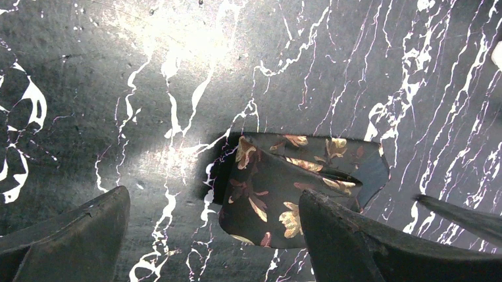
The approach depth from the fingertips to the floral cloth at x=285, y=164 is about 0.037 m.
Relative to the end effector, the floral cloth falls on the right.
